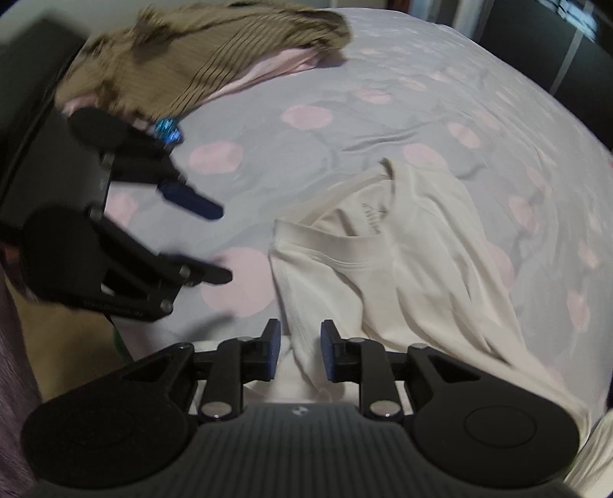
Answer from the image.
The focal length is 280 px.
- How much distance separates the camera from the spot at (192, 52)? Tell me briefly.
- Close to 14.8 inches.
- The spot at (410, 64) or the spot at (438, 443): which one is farther away from the camera? Tell me briefly.
- The farther one is the spot at (410, 64).
- Camera-to-spot at (329, 31) range? Tell me briefly.
- The camera is 18.9 inches from the spot at (329, 31).
- Depth to the spot at (537, 231), please. Tell me briefly.
- The depth is 13.0 inches.
- 8 inches — is the spot at (205, 181) closer than that to the camera? (Y/N)
- N.
- Depth reading at the spot at (68, 165)? Tell me briefly.
- Maybe 4.5 inches.
